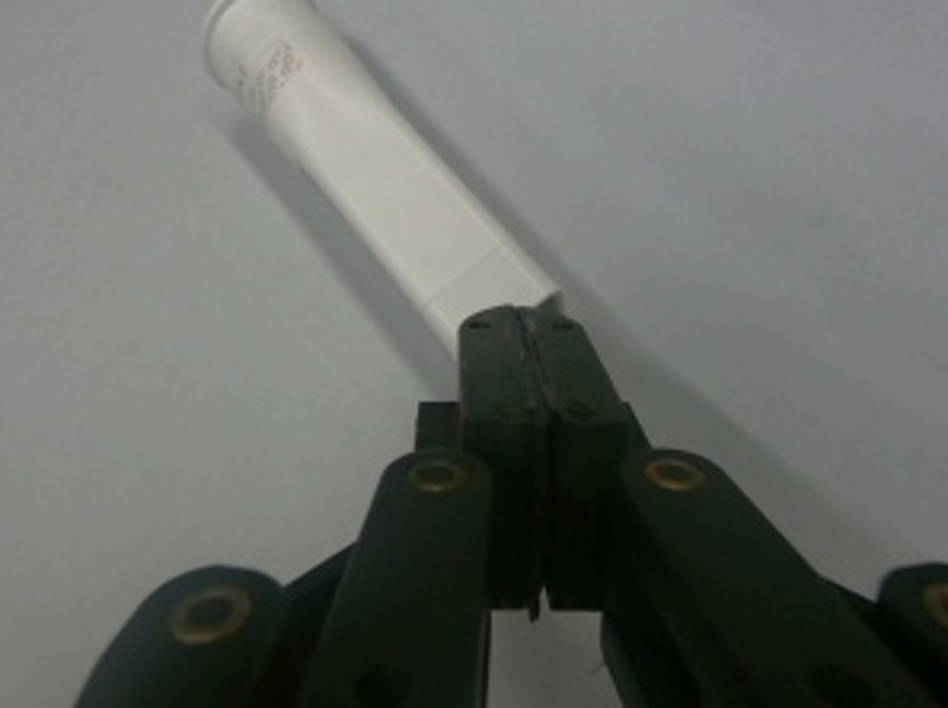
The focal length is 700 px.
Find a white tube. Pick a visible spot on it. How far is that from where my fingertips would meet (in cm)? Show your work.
Where the fingertips would meet: at (509, 364), depth ≈ 11.2 cm
White tube: at (285, 62), depth ≈ 12.4 cm
Ahead = object depth − fingertip depth = 12.4 − 11.2 = 1.2 cm
Right of the fingertips ≈ -3.9 cm
Down from the fingertips ≈ -5.3 cm
Distance = √(ahead² + right² + down²) = √(1.2² + (-3.9)² + (-5.3)²) = 6.7 cm
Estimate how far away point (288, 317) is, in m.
0.139
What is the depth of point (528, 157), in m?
0.139
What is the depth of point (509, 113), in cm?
14.3
